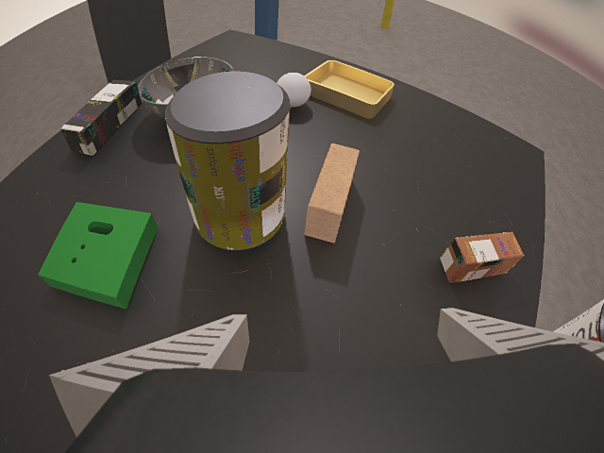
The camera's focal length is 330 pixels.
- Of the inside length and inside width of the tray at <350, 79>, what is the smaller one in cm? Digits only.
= 6.9
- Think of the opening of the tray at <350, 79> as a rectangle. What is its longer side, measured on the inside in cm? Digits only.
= 9.1
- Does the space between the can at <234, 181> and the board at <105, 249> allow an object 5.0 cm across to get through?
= No.
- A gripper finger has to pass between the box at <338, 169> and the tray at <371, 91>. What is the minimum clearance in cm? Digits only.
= 10.5
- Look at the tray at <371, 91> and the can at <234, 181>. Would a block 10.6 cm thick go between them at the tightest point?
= Yes.
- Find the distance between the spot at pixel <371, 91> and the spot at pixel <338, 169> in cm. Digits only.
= 20.1
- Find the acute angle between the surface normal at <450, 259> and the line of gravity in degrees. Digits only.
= 90
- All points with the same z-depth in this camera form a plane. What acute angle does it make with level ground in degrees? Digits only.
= 36
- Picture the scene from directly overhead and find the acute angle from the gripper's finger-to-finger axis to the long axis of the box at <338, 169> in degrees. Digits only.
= 74
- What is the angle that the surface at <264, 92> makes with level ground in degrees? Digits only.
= 0
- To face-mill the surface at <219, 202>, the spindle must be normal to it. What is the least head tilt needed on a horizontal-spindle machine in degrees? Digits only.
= 0
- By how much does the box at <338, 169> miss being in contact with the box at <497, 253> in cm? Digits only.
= 8.7
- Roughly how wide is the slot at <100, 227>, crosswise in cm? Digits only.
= 1.0
